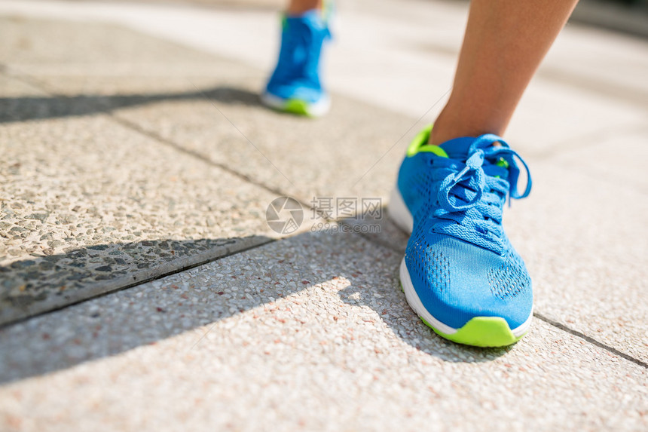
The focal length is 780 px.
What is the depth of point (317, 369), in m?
0.529
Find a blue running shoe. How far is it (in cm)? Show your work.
Pixel: (463, 239)
Edge pixels: (431, 127), (481, 346)
Span in pixels = √((481 − 431)² + (346 − 127)²) = 225 px
Physical span ≈ 18.0 cm
Depth = focal length × physical span / span in pixels = 780 × 18.0 / 225 = 62.4 cm
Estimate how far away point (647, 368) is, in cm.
58.8
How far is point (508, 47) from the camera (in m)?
0.646
